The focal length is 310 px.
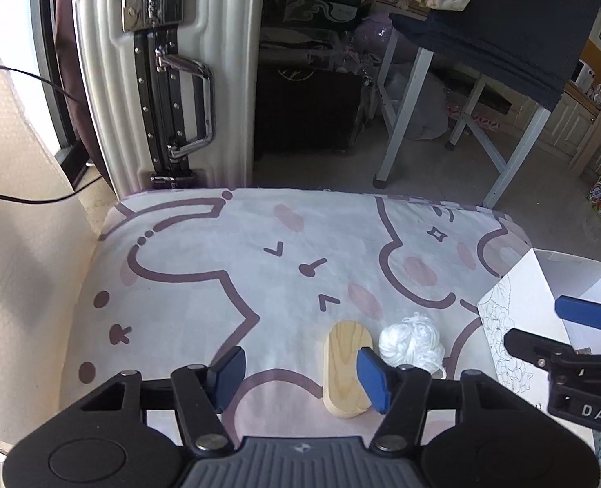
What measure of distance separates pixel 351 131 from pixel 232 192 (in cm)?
43.6

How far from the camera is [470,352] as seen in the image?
0.300m

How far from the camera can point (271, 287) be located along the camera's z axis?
31.8 cm

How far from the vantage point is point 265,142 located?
0.718m

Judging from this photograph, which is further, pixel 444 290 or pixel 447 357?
pixel 444 290

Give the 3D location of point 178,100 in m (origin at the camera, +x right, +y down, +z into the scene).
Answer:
(-0.142, -0.175, 0.319)

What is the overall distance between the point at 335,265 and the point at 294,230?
0.217 feet

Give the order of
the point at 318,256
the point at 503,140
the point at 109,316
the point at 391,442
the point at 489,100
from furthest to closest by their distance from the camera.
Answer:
1. the point at 503,140
2. the point at 489,100
3. the point at 318,256
4. the point at 109,316
5. the point at 391,442

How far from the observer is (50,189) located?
0.265 metres

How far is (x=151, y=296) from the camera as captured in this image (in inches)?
11.53

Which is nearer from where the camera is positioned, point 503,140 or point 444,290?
point 444,290

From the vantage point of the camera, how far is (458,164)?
91.5cm

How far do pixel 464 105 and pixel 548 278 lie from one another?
0.824 m

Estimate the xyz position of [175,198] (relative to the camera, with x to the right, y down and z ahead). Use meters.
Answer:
(-0.161, -0.064, 0.380)

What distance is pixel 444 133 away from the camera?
2.893ft

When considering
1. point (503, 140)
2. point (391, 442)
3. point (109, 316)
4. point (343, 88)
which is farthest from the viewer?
point (503, 140)

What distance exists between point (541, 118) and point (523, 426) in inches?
29.25

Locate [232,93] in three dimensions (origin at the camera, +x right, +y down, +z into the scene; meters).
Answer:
(-0.078, -0.178, 0.326)

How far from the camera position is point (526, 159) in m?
1.149

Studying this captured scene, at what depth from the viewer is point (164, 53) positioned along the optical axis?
0.891 ft

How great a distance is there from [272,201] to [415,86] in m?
0.385

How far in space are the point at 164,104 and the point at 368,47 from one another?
808mm

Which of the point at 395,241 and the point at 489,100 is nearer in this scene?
the point at 395,241
